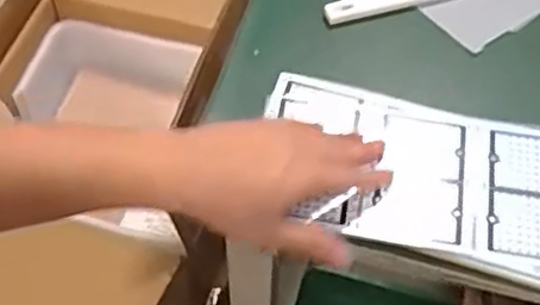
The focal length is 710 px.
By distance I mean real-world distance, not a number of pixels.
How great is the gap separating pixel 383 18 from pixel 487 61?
0.10 m

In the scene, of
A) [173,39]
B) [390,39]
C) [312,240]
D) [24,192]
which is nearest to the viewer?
[24,192]

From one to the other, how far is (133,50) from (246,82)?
40.8 cm

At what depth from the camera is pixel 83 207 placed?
0.44m

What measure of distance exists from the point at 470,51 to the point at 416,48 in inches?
1.78

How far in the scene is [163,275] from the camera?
0.69 m

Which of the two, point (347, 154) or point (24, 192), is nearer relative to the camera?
point (24, 192)

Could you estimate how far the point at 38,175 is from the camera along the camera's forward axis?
41.1 cm

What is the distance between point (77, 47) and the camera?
97.6cm

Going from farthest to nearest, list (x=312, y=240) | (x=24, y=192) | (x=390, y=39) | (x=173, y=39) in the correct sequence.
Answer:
(x=173, y=39), (x=390, y=39), (x=312, y=240), (x=24, y=192)

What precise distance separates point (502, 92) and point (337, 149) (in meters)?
0.20

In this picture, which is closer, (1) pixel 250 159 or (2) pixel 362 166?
(1) pixel 250 159

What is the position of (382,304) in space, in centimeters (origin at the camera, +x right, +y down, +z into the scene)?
(19.8, 26.8, 126.2)

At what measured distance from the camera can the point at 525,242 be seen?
0.52 metres

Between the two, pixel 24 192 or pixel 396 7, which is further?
pixel 396 7

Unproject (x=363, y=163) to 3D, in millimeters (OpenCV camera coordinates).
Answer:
(68, 8, 527)

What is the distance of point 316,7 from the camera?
0.65m

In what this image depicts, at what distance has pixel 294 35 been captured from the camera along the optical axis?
2.087 feet

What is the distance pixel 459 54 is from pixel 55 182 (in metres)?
0.38

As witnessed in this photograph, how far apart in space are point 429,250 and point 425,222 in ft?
0.07

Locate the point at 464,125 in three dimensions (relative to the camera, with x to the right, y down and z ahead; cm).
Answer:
(15.2, -2.1, 57.1)

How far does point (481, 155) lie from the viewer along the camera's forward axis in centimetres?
55.5

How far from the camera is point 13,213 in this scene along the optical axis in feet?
1.39
